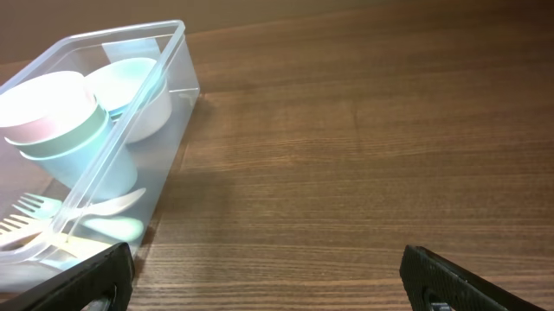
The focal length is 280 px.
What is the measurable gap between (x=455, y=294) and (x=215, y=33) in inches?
23.37

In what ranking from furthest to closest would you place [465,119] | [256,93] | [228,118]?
1. [256,93]
2. [228,118]
3. [465,119]

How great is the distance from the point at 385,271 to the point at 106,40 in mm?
434

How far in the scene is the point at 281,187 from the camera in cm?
28.0

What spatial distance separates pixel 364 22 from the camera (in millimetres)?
497

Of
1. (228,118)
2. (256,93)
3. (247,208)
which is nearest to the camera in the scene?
(247,208)

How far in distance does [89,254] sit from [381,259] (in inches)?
8.59

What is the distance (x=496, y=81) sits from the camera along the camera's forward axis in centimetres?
34.0

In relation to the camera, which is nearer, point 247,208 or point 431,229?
point 431,229

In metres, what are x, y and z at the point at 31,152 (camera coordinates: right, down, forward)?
(-0.194, -0.001, 0.222)

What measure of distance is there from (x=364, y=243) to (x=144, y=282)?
0.187 metres

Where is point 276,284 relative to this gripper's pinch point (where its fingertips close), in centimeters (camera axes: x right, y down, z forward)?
(0.2, 6.7, 12.3)

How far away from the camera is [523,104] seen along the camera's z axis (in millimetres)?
307

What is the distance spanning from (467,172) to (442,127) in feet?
0.208

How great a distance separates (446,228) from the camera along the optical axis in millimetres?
227

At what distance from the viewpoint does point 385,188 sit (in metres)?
0.262

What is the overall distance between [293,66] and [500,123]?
0.273 meters

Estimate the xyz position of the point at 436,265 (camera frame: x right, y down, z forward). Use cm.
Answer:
(4.5, 3.1, 7.7)

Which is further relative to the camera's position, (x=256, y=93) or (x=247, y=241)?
(x=256, y=93)

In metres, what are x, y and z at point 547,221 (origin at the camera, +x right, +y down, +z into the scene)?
(0.215, 0.053, 0.219)

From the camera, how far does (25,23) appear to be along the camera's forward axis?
1.911 feet

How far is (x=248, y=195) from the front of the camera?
0.918 ft

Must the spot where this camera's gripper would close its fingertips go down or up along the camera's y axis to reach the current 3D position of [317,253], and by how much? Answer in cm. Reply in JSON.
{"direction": "down", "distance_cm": 4.7}

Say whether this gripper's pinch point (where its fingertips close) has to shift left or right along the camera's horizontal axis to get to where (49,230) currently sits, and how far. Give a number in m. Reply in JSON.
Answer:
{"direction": "left", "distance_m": 0.135}

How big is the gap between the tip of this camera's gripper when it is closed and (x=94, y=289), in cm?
5.2

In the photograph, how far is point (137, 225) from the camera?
0.256 m

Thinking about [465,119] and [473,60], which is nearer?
[465,119]
